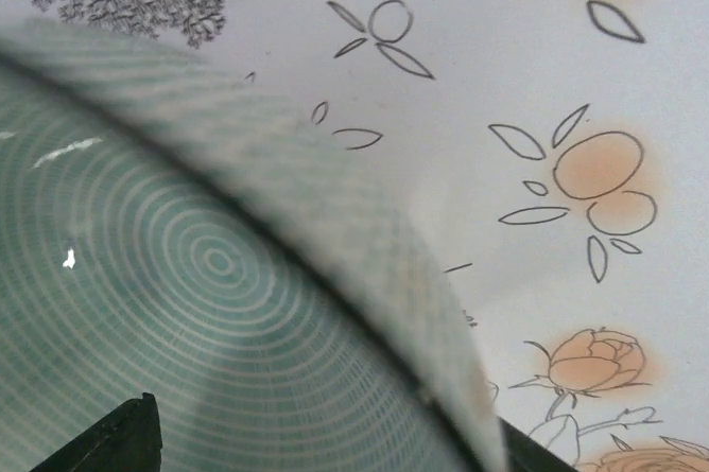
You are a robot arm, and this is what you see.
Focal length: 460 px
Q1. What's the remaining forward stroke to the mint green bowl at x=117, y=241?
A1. 29 millimeters

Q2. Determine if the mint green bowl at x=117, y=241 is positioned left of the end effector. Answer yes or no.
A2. yes

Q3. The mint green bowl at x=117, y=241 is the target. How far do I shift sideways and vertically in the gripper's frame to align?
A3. left 43 millimeters, up 28 millimeters

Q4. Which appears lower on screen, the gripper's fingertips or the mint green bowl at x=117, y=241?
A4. the gripper's fingertips

